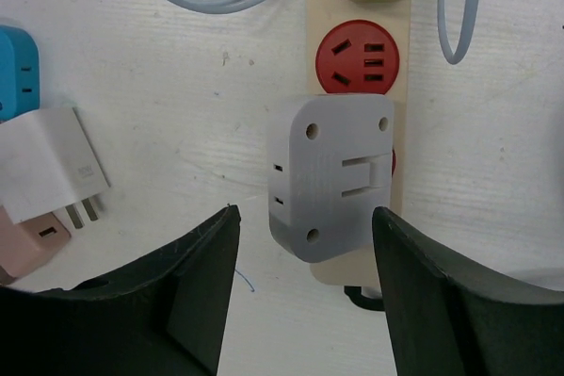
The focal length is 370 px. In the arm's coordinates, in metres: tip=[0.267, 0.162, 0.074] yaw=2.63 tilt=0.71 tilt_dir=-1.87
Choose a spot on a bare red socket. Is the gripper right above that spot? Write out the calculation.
Bare red socket: at (365, 57)
Going straight down, the gripper lands at: (305, 216)
Offset right in the picture ≈ 0.022 m
Offset up in the picture ≈ 0.064 m
Picture right, in the arm's axes = (cos(yaw), sin(yaw)) = (cos(2.63), sin(2.63)) = (-0.872, 0.490)
Picture up, in the arm's axes = (-sin(yaw), cos(yaw)) = (-0.490, -0.872)
Move = offset right * picture right + offset up * picture up = 0.022 * (-0.872, 0.490) + 0.064 * (-0.490, -0.872) = (-0.051, -0.045) m
Goal = tip + move = (0.267, 0.162) + (-0.051, -0.045) = (0.216, 0.117) m
Distance to move = sqrt((-0.051)^2 + (-0.045)^2) = 0.068 m
Lined up (within 0.02 m)? 0.068 >= 0.02, so no
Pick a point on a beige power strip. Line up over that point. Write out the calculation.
Beige power strip: at (358, 269)
Going straight down, the gripper lands at: (305, 216)
Offset right in the picture ≈ 0.020 m
Offset up in the picture ≈ -0.038 m
Picture right, in the arm's axes = (cos(yaw), sin(yaw)) = (cos(2.63), sin(2.63)) = (-0.872, 0.490)
Picture up, in the arm's axes = (-sin(yaw), cos(yaw)) = (-0.490, -0.872)
Move = offset right * picture right + offset up * picture up = 0.020 * (-0.872, 0.490) + (-0.038) * (-0.490, -0.872) = (0.001, 0.043) m
Goal = tip + move = (0.267, 0.162) + (0.001, 0.043) = (0.268, 0.205) m
Distance to move = sqrt(0.001^2 + 0.043^2) = 0.043 m
Already lined up (within 0.02 m)? 0.043 >= 0.02, so no
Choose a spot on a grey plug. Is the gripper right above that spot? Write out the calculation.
Grey plug: at (331, 175)
Going straight down, the gripper lands at: (305, 216)
Offset right in the picture ≈ 0.011 m
Offset up in the picture ≈ 0.018 m
Picture right, in the arm's axes = (cos(yaw), sin(yaw)) = (cos(2.63), sin(2.63)) = (-0.872, 0.490)
Picture up, in the arm's axes = (-sin(yaw), cos(yaw)) = (-0.490, -0.872)
Move = offset right * picture right + offset up * picture up = 0.011 * (-0.872, 0.490) + 0.018 * (-0.490, -0.872) = (-0.018, -0.010) m
Goal = tip + move = (0.267, 0.162) + (-0.018, -0.010) = (0.249, 0.152) m
Distance to move = sqrt((-0.018)^2 + (-0.010)^2) = 0.021 m
Lined up (within 0.02 m)? 0.021 >= 0.02, so no
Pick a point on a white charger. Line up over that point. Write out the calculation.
White charger: at (52, 166)
Going straight down, the gripper lands at: (305, 216)
Offset right in the picture ≈ -0.150 m
Offset up in the picture ≈ 0.011 m
Picture right, in the arm's axes = (cos(yaw), sin(yaw)) = (cos(2.63), sin(2.63)) = (-0.872, 0.490)
Picture up, in the arm's axes = (-sin(yaw), cos(yaw)) = (-0.490, -0.872)
Move = offset right * picture right + offset up * picture up = -0.150 * (-0.872, 0.490) + 0.011 * (-0.490, -0.872) = (0.125, -0.083) m
Goal = tip + move = (0.267, 0.162) + (0.125, -0.083) = (0.392, 0.079) m
Distance to move = sqrt(0.125^2 + (-0.083)^2) = 0.150 m
Already lined up (within 0.02 m)? 0.150 >= 0.02, so no
